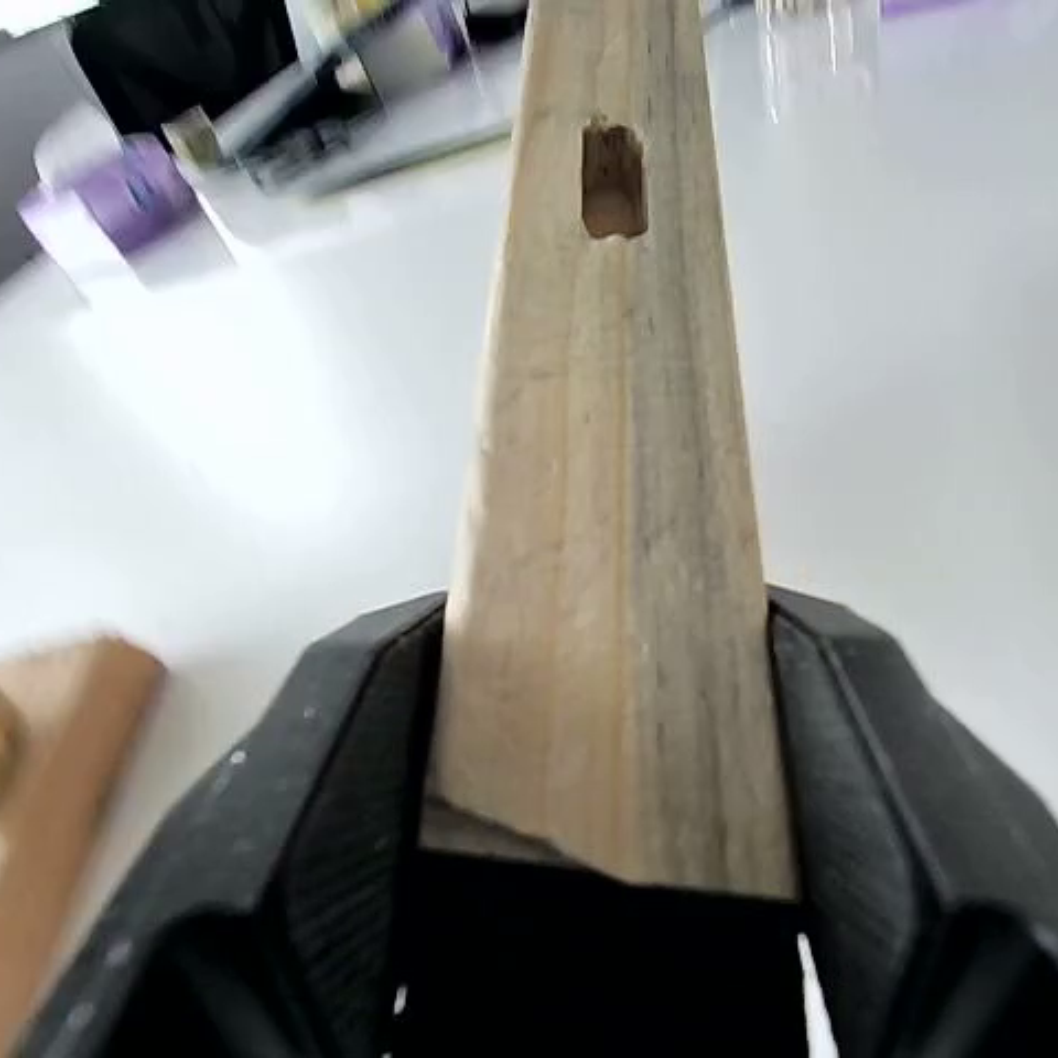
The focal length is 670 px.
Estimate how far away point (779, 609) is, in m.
0.082
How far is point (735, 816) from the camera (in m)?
0.072
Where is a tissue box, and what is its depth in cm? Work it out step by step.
Location: (106, 210)
Endpoints: (41, 244), (177, 169)
Span in pixels = √((177 − 41)² + (244 − 169)²) = 155 px
Physical span ≈ 14.7 cm
Distance from the camera = focal length × physical span ÷ span in pixels = 670 × 14.7 ÷ 155 = 63.5 cm
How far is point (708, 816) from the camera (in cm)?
7.2
